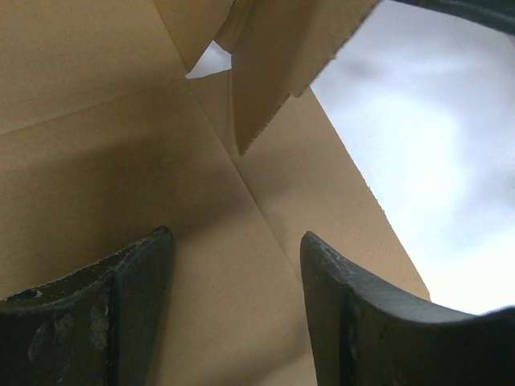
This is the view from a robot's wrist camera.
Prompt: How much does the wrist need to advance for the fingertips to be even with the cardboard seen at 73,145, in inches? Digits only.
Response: 1.1

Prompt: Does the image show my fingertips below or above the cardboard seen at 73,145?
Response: below

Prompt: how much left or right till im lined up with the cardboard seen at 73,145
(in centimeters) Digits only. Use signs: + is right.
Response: -6.9

